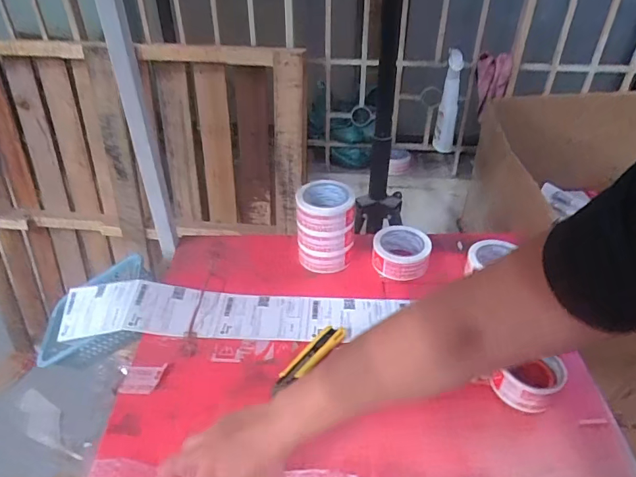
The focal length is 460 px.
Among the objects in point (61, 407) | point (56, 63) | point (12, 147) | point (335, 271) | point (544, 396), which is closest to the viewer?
point (544, 396)

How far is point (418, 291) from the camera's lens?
86.7 centimetres

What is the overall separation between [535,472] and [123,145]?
1186mm

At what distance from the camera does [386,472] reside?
0.582m

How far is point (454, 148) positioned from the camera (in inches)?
55.22

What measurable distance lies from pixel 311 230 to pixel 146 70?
67.2 centimetres

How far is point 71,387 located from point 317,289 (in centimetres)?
121.0

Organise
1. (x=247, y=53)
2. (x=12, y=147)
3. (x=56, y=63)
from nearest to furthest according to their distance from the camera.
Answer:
(x=247, y=53)
(x=56, y=63)
(x=12, y=147)

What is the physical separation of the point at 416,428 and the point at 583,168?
102.5 centimetres

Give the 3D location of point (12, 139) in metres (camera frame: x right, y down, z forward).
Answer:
(-0.911, -0.296, 1.376)

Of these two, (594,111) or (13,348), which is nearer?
(594,111)

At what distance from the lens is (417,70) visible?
1.274 meters

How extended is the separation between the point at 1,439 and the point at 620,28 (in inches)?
89.50

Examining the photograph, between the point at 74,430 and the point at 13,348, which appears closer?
the point at 74,430

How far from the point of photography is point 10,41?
1.248 m

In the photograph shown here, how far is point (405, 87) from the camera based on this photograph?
1354 mm

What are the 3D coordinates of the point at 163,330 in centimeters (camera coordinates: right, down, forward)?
(-25.8, 15.4, 77.0)

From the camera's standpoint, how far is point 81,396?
159.5 cm

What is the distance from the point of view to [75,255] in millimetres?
1557

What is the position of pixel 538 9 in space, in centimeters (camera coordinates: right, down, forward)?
(61.1, -63.4, 127.8)

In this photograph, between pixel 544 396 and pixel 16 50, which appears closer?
pixel 544 396

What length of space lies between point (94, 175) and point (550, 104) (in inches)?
53.28

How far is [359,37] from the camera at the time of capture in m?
1.954
